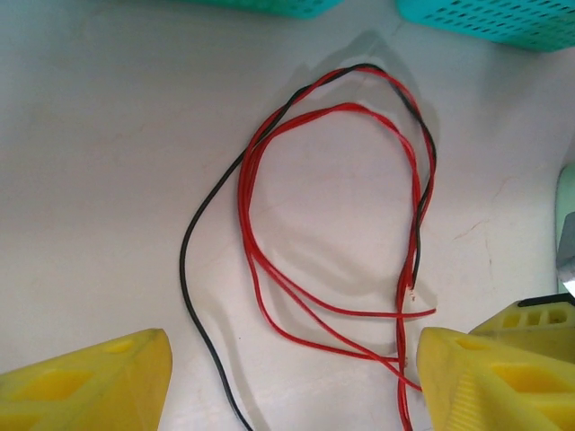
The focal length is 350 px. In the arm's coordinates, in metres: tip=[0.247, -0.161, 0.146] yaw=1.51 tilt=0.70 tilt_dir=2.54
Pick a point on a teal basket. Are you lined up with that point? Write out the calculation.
Teal basket: pixel (532, 24)
Going straight down, the gripper lands at: (207, 301)
Error right in the image ≈ 0.238 m
Error up in the image ≈ 0.207 m
Image right, in the arm's axes = (cos(yaw), sin(yaw)) = (cos(1.51), sin(1.51)) = (0.061, 0.998)
Image up, in the arm's axes = (-sin(yaw), cos(yaw)) = (-0.998, 0.061)
Move = error right × image right + error up × image up = 0.238 × (0.061, 0.998) + 0.207 × (-0.998, 0.061) = (-0.192, 0.250) m
Goal = tip + move = (0.247, -0.161) + (-0.192, 0.250) = (0.055, 0.089) m
Distance to move = √((-0.192)² + 0.250²) = 0.315 m
Lined up (within 0.02 m)? 0.315 ≥ 0.02, so no
